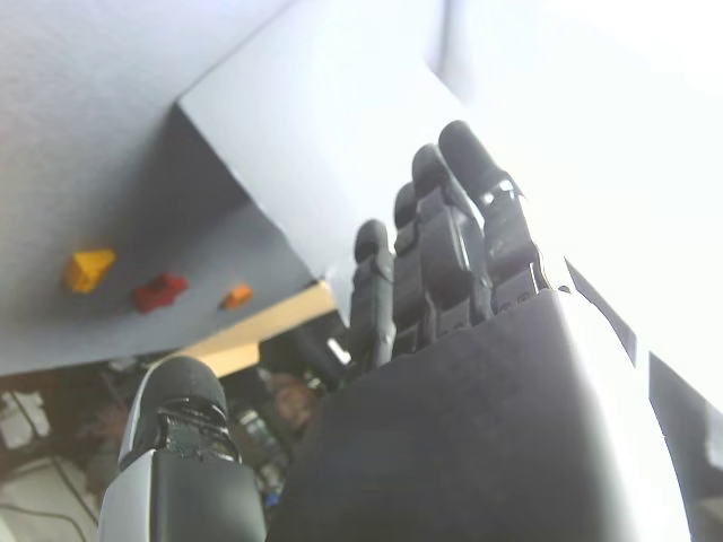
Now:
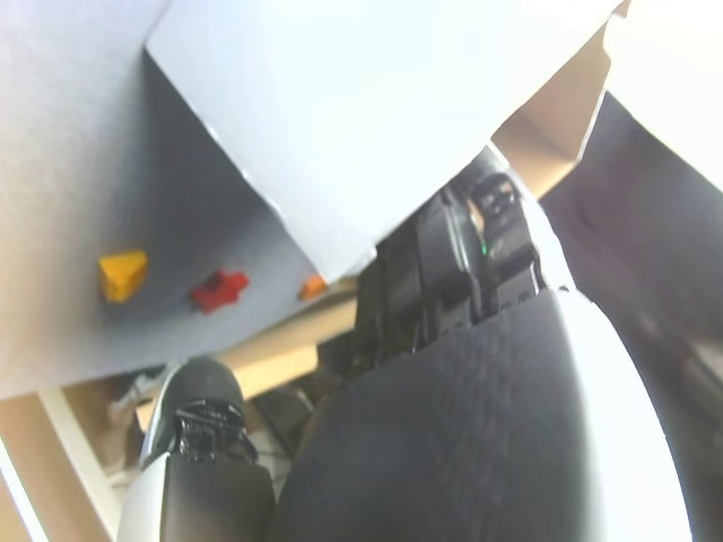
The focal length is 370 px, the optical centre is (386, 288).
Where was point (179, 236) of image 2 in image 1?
[144, 240]
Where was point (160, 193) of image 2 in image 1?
[145, 203]
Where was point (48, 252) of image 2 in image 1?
[38, 243]
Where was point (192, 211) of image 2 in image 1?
[163, 220]
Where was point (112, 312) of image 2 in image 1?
[65, 305]
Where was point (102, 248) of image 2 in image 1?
[79, 245]
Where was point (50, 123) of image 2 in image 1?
[88, 143]
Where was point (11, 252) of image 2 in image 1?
[10, 240]
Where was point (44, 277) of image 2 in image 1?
[24, 265]
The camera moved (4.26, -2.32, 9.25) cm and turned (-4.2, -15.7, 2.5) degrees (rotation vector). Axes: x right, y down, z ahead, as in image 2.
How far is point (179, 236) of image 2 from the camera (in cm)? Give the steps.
Match in image 1: (144, 240)
Lens distortion: small
Without the rotation = (144, 240) rotated by (4.2, 15.7, -2.5) degrees = (266, 227)
Shift in x = 266 - 179 = 87 px
Pixels from centre = 266 - 386 = -120 px
Depth = (focal length * move right - pixels from centre * move ahead) / shift = (370 * 4.26 - (-120) * 9.25) / 87 = (1576.2 - (-1110)) / 87 = 2686.2 / 87 = 30.9 cm
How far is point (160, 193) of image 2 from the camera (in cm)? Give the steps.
Match in image 1: (145, 203)
Lens distortion: small
Without the rotation = (145, 203) rotated by (4.2, 15.7, -2.5) degrees = (264, 194)
Shift in x = 264 - 160 = 104 px
Pixels from centre = 264 - 386 = -122 px
Depth = (focal length * move right - pixels from centre * move ahead) / shift = (370 * 4.26 - (-122) * 9.25) / 104 = (1576.2 - (-1128.5)) / 104 = 2704.7 / 104 = 26.0 cm
